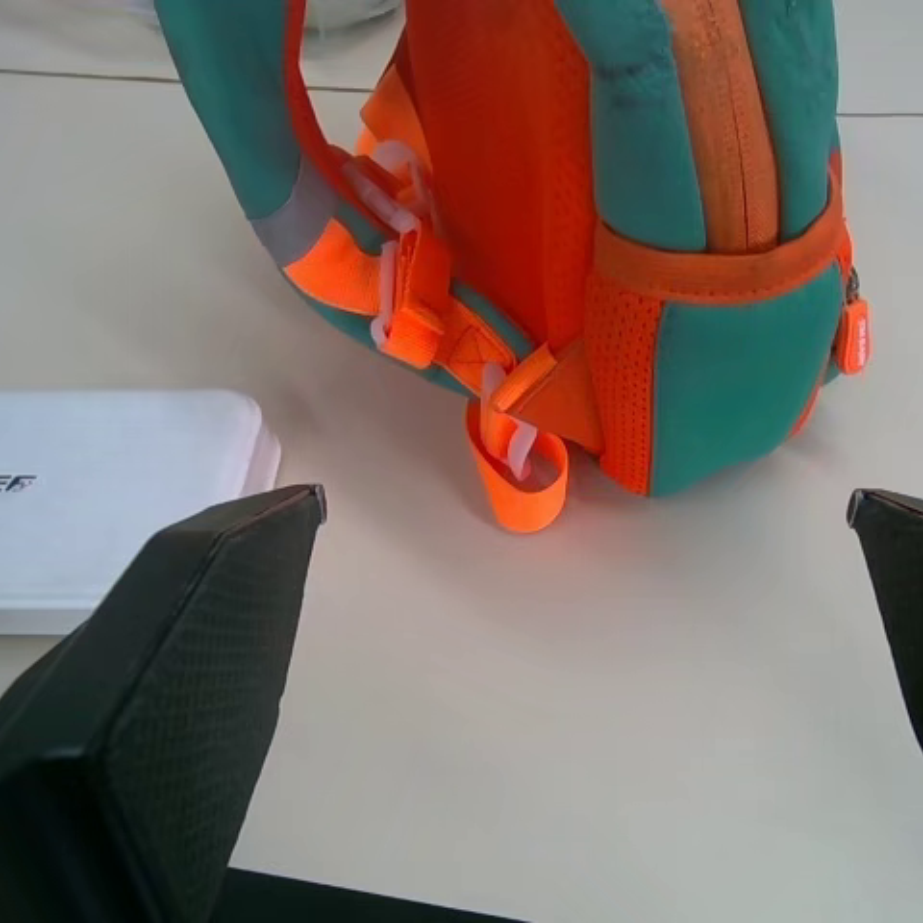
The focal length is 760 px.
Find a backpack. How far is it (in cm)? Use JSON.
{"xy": [687, 229], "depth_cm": 17.0}
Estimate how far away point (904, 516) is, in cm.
9.0
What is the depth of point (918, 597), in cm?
8.6
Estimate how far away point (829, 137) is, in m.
0.17
